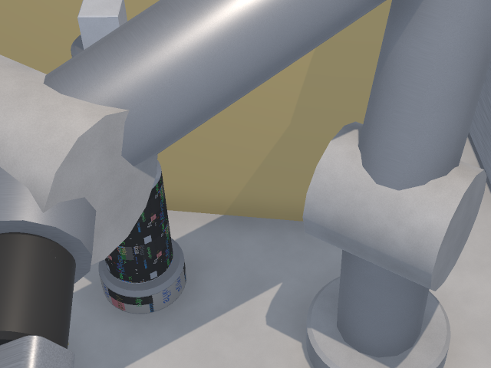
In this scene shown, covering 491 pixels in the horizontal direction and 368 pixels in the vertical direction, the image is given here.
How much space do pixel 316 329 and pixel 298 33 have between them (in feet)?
1.127

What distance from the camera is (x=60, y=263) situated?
1.421 ft

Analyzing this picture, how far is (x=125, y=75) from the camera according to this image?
1.515 feet

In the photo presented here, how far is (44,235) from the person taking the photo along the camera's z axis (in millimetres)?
436

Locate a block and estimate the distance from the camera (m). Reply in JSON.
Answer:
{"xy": [100, 19], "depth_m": 0.602}

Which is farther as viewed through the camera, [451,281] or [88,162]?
[451,281]

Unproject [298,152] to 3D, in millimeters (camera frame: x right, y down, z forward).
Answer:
(53, -31, 817)

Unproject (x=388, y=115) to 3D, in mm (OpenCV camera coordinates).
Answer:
(101, -48, 573)

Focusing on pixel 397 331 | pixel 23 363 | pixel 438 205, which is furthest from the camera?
pixel 397 331

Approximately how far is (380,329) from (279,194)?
0.221 metres

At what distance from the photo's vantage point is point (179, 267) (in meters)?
0.800

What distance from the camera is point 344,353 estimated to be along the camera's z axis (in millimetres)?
721

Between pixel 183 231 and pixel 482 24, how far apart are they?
1.446ft

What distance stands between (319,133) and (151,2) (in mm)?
205

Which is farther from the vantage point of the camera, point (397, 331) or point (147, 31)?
point (397, 331)

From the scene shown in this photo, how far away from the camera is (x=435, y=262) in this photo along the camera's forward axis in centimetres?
58.0

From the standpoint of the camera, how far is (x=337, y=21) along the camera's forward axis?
19.31 inches

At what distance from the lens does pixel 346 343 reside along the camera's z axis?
729 mm
